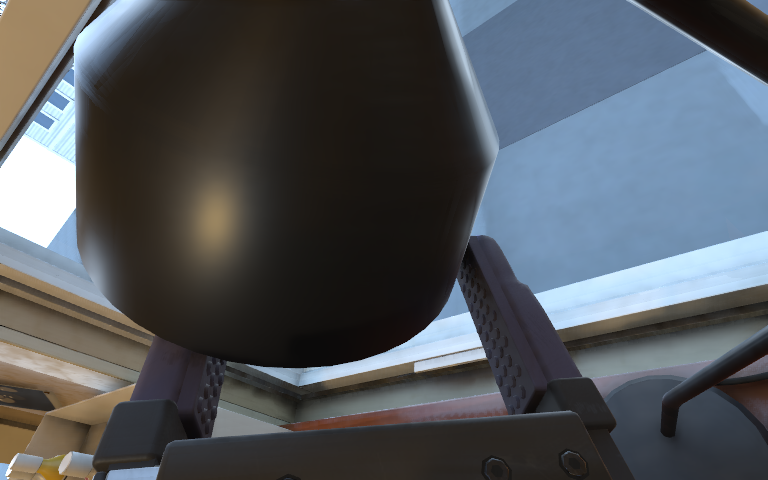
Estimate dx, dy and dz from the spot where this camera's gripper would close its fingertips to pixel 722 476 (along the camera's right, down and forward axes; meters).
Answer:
(0.296, 0.196, 0.215)

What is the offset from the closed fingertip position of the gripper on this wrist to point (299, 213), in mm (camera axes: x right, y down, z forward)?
(-5, -10, -60)

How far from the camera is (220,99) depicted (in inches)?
2.57

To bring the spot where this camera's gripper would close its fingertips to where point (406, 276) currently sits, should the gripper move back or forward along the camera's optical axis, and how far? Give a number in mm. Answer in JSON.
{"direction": "back", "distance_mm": 42}

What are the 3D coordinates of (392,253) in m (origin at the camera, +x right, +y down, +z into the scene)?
(0.002, 0.003, 0.081)

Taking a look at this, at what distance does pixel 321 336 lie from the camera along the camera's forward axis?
0.283ft

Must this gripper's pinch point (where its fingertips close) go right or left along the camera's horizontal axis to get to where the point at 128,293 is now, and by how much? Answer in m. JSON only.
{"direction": "left", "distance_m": 0.044}

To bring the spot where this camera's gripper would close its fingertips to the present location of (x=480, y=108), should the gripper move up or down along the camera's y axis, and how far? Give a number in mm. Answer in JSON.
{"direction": "up", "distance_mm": 35}

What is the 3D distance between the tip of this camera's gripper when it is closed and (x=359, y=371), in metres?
0.704

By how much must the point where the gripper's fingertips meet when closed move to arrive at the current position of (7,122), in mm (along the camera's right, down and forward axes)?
(-321, -108, 227)

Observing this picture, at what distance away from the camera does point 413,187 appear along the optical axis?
0.074 m

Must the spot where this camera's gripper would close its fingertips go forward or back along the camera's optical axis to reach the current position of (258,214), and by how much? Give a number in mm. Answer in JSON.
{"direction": "back", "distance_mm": 61}

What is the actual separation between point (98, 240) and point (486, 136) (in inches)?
3.39

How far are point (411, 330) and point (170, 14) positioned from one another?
0.269 ft

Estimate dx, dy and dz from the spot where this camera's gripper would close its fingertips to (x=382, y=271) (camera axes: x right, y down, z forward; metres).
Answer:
(0.009, 0.001, -0.047)

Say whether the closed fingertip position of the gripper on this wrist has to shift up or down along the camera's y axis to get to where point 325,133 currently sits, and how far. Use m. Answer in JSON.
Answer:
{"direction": "up", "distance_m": 0.023}

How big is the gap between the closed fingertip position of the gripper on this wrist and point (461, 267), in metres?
0.035

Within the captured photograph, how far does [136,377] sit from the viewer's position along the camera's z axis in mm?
695

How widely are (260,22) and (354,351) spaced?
0.223 ft

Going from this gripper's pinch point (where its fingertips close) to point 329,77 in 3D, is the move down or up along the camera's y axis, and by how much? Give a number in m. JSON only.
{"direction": "up", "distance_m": 0.032}
